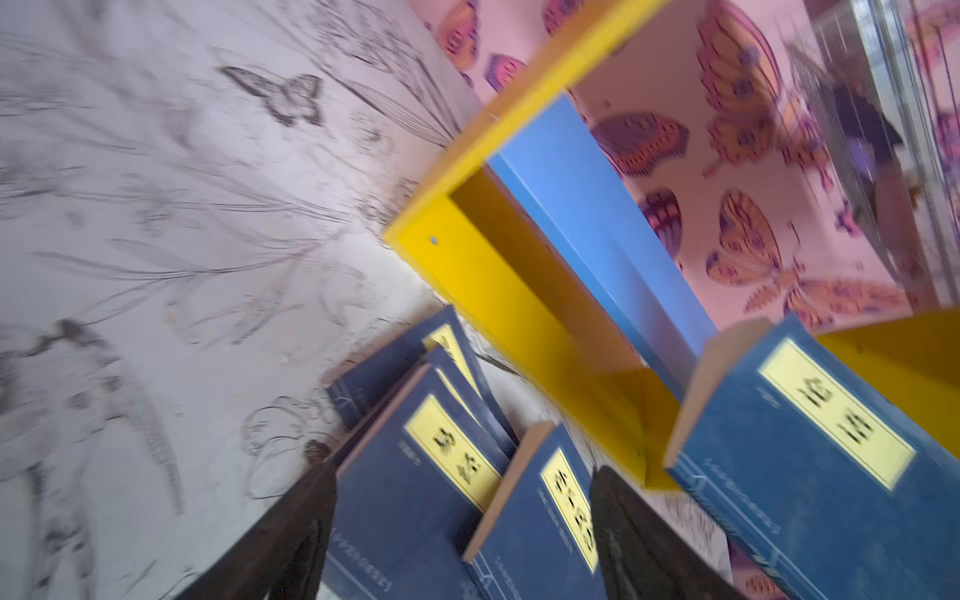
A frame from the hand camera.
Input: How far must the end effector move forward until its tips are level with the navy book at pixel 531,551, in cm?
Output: 7.8 cm
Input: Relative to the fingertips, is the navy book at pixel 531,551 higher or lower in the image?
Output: lower
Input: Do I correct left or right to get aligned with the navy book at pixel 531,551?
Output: right
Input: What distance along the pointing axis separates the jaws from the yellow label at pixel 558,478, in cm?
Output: 12.2 cm
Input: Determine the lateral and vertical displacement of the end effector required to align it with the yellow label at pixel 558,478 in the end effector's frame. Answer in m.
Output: 0.082 m to the right, 0.164 m down
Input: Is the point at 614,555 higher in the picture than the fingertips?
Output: no
